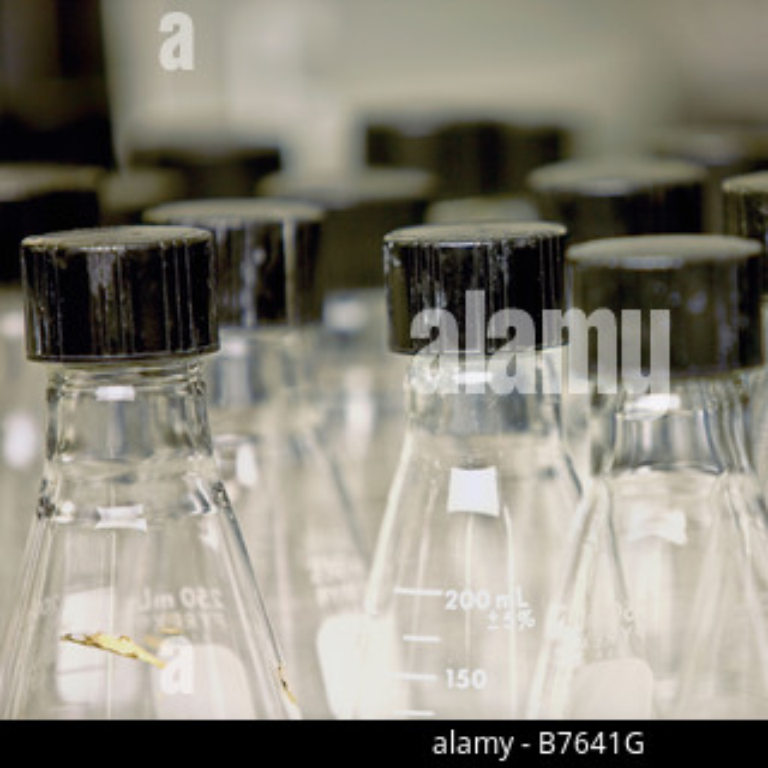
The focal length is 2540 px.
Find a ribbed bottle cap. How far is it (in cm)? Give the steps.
Location: (118, 294)
Opposite edges: (27, 298), (212, 291)
Apparent span = √((212 - 27)² + (298 - 291)²) = 185 px
True span ≈ 3.8 cm
Distance = focal length × true span / apparent span = 2540 × 3.8 / 185 = 52.2 cm
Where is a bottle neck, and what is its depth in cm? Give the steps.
Location: (128, 423)
Opposite edges: (46, 426), (207, 421)
Apparent span = √((207 - 46)² + (426 - 421)²) = 161 px
True span ≈ 3.4 cm
Distance = focal length × true span / apparent span = 2540 × 3.4 / 161 = 53.6 cm
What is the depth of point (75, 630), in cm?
54.5
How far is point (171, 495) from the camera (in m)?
0.546
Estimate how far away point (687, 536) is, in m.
0.534
